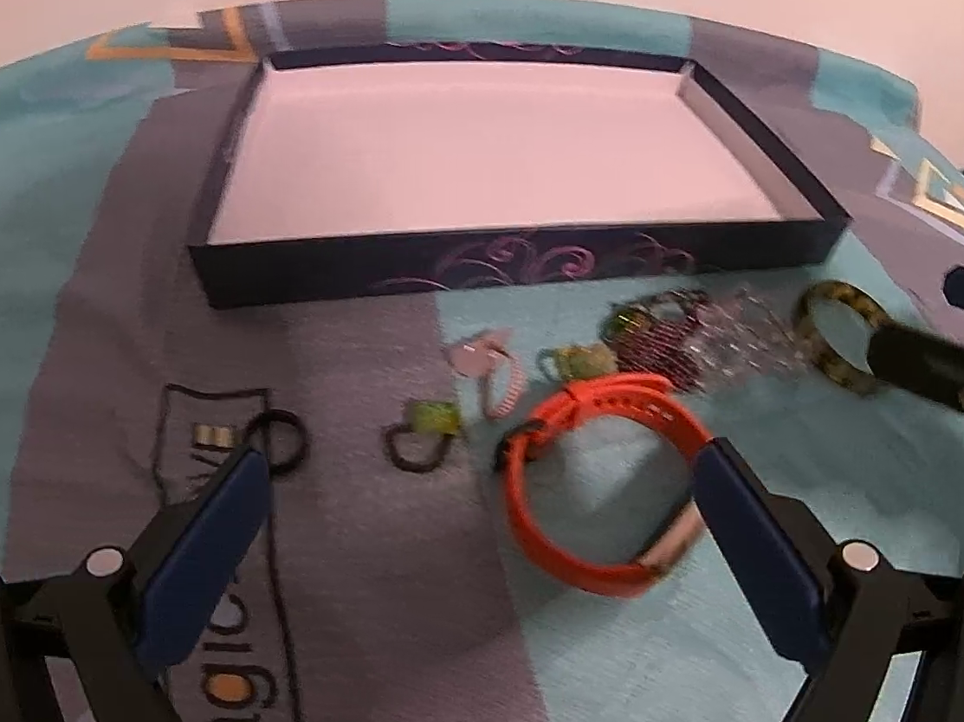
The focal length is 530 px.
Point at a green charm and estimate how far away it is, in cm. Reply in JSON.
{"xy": [441, 419], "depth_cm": 16.2}
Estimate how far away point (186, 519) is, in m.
0.072
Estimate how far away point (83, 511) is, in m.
0.125
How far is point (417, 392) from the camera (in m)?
0.174
